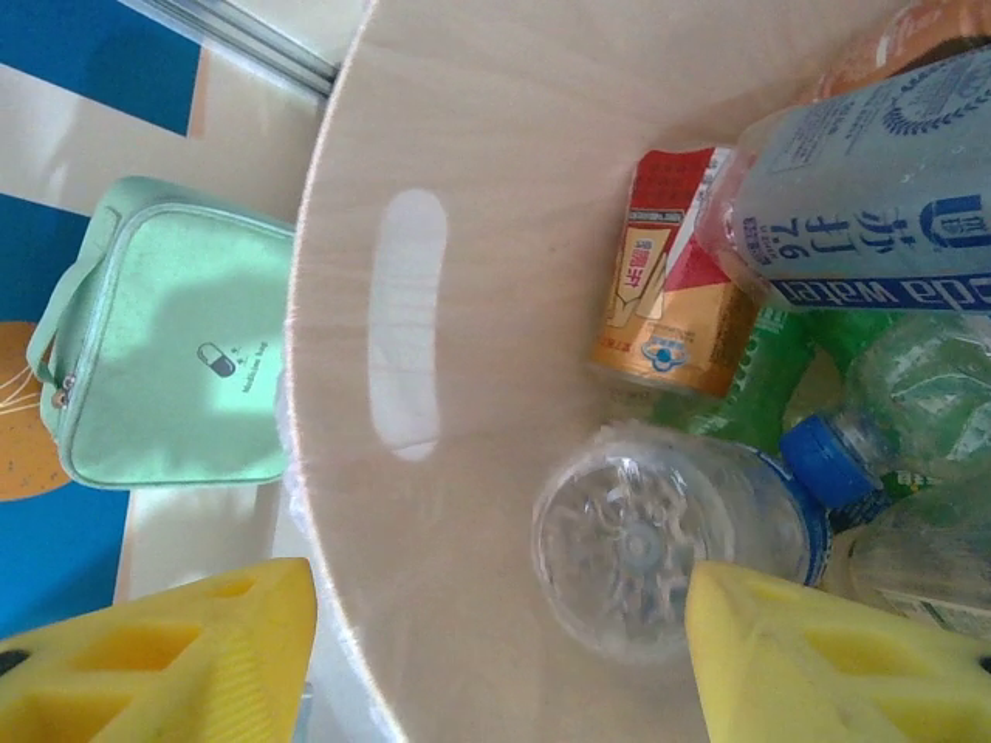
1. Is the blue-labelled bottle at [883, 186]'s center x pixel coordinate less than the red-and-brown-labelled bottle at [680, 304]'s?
No
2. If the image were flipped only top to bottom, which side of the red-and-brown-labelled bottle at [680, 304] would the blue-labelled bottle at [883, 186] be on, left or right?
Right
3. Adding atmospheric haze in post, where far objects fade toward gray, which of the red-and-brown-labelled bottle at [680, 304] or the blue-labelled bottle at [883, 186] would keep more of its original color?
The blue-labelled bottle
